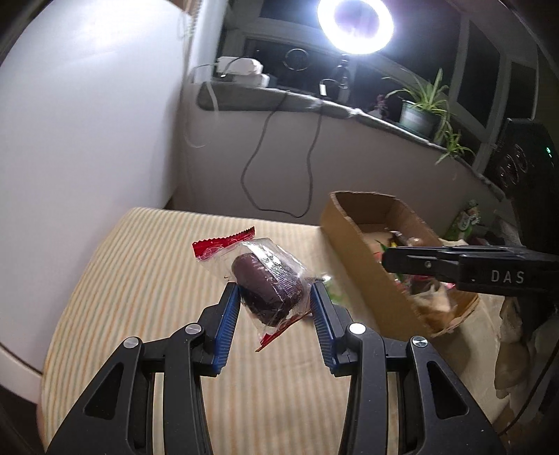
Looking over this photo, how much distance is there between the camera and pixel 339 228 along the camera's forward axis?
11.65 inches

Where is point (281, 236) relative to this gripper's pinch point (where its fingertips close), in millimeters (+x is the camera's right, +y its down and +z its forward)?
(8, -28, 184)

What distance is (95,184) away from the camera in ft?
0.726

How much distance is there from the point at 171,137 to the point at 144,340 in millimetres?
494

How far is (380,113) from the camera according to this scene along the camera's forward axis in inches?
42.27

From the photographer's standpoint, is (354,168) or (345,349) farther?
(354,168)

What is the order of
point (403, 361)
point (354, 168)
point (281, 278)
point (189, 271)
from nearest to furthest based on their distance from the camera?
point (403, 361), point (281, 278), point (189, 271), point (354, 168)

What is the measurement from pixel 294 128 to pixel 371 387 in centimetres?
58.4

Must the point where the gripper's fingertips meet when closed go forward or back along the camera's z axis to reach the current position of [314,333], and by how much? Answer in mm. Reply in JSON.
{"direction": "forward", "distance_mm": 74}

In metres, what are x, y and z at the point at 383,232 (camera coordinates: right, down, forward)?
(0.204, 0.000, 0.372)

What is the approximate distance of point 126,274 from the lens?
205 millimetres

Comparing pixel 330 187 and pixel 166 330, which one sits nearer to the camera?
pixel 166 330

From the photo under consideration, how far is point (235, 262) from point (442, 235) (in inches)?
44.10

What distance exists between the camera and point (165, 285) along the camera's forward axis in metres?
0.211

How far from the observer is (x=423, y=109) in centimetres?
51.8

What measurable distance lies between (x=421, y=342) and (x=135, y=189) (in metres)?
0.458

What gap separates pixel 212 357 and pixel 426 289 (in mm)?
233

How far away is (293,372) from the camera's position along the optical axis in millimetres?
167

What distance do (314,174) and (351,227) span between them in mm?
396

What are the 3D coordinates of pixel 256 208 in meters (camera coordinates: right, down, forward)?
(-0.062, -0.075, 0.679)

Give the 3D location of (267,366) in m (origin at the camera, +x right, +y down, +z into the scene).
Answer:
(-0.008, 0.123, 0.168)

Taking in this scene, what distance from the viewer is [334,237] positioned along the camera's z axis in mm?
314

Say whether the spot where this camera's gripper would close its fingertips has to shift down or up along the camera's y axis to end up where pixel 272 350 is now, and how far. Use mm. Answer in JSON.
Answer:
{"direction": "down", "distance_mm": 78}

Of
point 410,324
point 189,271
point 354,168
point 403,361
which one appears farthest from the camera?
point 354,168

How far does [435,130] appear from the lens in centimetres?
55.8

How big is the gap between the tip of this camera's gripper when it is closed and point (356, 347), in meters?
0.069

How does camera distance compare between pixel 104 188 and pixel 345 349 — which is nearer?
pixel 345 349
